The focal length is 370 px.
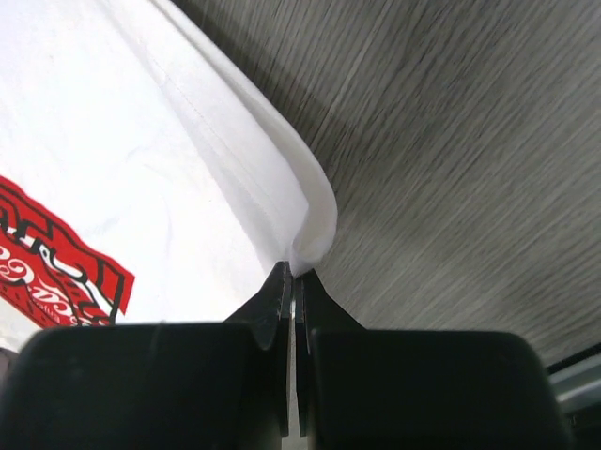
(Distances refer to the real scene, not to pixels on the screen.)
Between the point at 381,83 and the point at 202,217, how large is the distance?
0.437 ft

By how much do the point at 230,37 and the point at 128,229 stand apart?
0.17m

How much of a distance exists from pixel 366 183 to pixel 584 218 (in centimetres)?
8.5

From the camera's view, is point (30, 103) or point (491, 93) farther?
point (30, 103)

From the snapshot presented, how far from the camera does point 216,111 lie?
0.18m

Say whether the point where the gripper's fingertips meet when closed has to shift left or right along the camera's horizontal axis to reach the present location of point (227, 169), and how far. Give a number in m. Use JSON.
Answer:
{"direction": "left", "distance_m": 0.036}

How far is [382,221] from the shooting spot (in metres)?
0.18

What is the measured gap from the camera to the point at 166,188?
226mm

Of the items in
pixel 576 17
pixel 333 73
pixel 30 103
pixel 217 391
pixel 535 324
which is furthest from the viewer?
pixel 30 103

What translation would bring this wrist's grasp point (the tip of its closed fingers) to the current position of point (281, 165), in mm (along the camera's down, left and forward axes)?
(-46, 7, 24)

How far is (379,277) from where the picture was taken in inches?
7.68

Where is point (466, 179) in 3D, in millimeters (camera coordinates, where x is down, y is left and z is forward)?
(-18, -67, 149)

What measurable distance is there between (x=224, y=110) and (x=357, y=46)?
0.223ft

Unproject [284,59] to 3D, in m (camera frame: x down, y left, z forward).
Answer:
(-0.069, 0.008, 0.154)

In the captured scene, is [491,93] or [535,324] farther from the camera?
[535,324]

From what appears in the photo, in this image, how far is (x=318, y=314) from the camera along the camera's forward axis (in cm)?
8.9

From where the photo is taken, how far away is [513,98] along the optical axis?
0.13 m

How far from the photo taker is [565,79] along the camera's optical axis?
0.390 feet

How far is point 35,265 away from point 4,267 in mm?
77

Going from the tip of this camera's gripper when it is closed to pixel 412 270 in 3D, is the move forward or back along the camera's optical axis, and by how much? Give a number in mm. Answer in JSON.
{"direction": "forward", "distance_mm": 35}

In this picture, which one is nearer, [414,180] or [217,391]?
[217,391]

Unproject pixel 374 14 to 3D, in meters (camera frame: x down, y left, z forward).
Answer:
(-0.076, -0.026, 0.132)

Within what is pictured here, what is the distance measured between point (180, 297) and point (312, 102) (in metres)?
0.19

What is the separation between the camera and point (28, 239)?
1.128 ft

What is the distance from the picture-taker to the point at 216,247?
0.23 meters

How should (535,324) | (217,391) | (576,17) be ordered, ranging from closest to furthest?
(217,391)
(576,17)
(535,324)

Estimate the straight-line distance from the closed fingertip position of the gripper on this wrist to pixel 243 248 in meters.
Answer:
0.08
